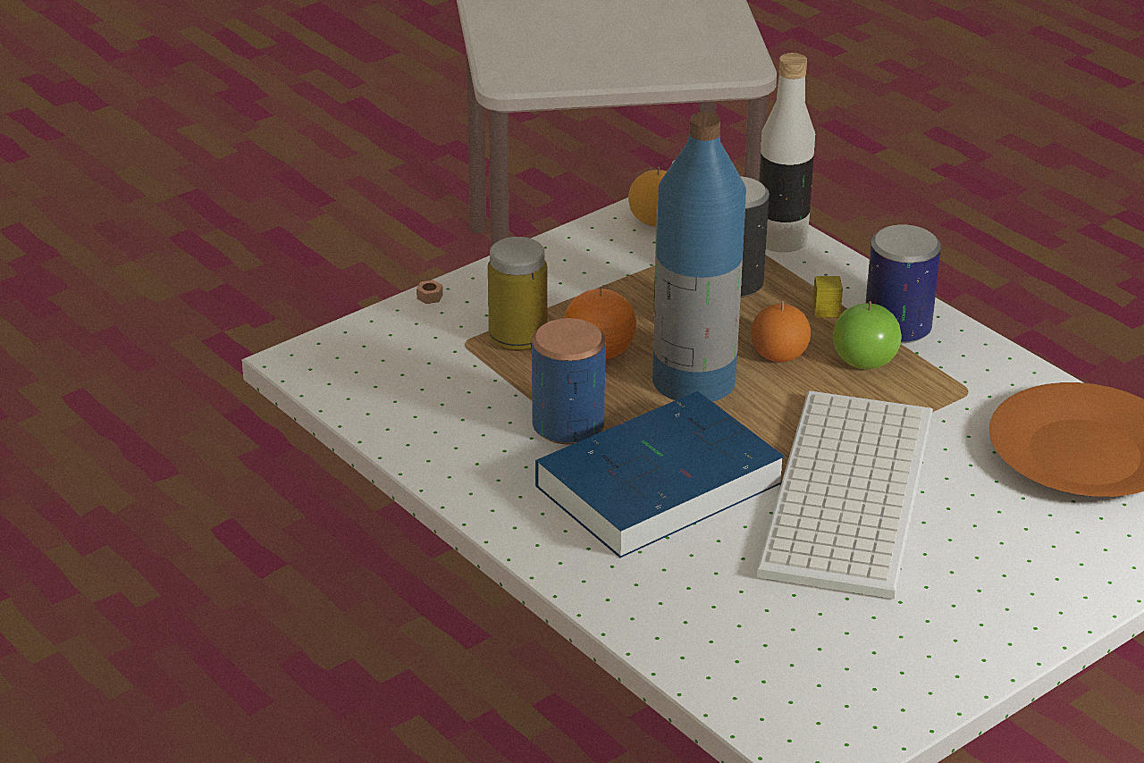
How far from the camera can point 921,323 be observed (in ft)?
8.48

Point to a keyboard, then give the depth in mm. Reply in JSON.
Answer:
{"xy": [847, 495], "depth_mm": 2346}

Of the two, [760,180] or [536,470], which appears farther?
[760,180]

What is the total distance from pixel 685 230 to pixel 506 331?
27.1 cm

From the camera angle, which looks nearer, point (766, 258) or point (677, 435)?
point (677, 435)

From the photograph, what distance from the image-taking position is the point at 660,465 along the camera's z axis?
92.83 inches

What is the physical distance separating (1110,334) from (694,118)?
1.59m

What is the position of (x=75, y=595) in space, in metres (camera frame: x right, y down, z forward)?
(-0.666, 0.287, 3.226)

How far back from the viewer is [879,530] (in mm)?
2306

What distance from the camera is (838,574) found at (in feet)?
7.38

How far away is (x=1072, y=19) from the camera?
4.67 m

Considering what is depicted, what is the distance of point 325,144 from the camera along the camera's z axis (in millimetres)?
4246

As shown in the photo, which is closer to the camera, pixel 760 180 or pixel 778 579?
pixel 778 579

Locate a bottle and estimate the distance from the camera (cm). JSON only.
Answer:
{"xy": [788, 159], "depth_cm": 268.0}

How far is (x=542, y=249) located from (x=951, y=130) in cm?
192.5

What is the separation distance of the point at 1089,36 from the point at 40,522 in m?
2.31

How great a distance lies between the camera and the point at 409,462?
2415 millimetres

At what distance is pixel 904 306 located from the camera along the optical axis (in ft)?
8.41

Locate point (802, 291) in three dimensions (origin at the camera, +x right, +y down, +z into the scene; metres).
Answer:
(0.257, -0.100, 2.681)
